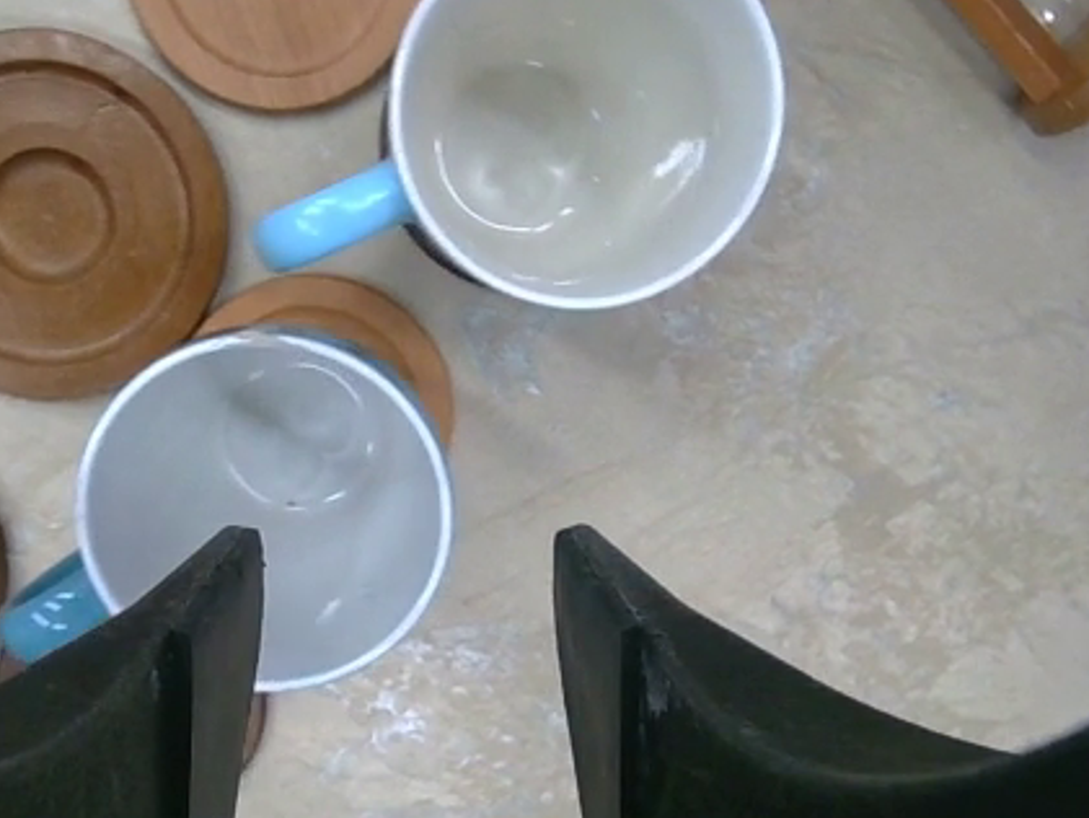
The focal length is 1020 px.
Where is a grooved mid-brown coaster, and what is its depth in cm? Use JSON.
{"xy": [45, 187], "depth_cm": 30.6}
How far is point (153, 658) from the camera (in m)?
0.09
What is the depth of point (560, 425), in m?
0.34
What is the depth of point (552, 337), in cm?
33.0
